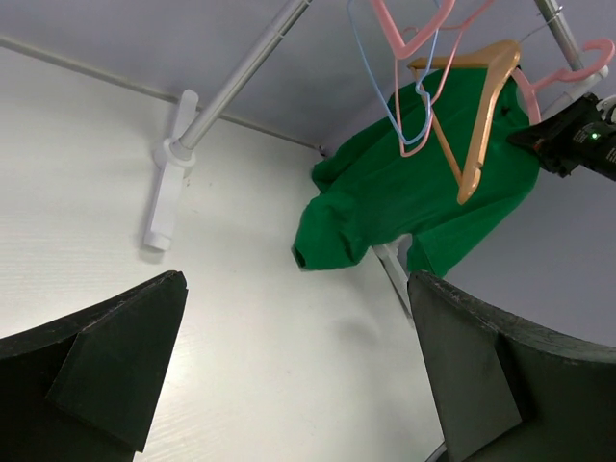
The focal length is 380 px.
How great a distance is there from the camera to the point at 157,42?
0.606m

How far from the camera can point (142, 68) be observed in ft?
2.076

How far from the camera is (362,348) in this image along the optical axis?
0.634 metres

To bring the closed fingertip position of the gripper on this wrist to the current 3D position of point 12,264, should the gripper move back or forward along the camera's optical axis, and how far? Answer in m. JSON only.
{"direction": "forward", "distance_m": 0.196}

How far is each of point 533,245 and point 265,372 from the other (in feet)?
1.864

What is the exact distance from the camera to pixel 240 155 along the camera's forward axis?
72.1 centimetres

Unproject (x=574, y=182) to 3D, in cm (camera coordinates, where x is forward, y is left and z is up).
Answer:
(67.2, -47.5, 9.7)

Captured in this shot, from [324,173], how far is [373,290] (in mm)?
289

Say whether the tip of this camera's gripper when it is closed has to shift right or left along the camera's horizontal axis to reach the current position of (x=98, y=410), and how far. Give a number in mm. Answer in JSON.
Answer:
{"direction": "left", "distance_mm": 45}

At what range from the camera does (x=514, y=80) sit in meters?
0.588

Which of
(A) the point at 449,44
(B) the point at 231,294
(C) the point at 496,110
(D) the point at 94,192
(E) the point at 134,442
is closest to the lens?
(E) the point at 134,442

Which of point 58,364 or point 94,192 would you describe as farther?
point 94,192

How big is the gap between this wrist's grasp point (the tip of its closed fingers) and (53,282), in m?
0.322

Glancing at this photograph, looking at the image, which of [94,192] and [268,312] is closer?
[94,192]

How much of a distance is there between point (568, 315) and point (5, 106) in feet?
2.978

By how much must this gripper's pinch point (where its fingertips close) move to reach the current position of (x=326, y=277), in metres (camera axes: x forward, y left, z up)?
(0.535, -0.035, -0.059)

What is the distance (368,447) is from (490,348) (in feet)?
1.657

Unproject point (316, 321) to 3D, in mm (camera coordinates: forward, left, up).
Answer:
(592, -8, -134)

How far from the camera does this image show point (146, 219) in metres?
0.480

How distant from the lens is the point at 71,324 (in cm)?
8.9

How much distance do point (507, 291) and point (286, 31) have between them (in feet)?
2.072

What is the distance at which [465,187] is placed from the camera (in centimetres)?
49.0

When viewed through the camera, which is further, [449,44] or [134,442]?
[449,44]

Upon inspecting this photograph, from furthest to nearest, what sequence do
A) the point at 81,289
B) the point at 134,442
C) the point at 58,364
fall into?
the point at 81,289 > the point at 134,442 > the point at 58,364

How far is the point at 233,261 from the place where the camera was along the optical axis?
0.544 m

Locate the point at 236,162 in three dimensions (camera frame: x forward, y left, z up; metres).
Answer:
(0.700, 0.139, 0.138)

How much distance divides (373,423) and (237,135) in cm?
57.6
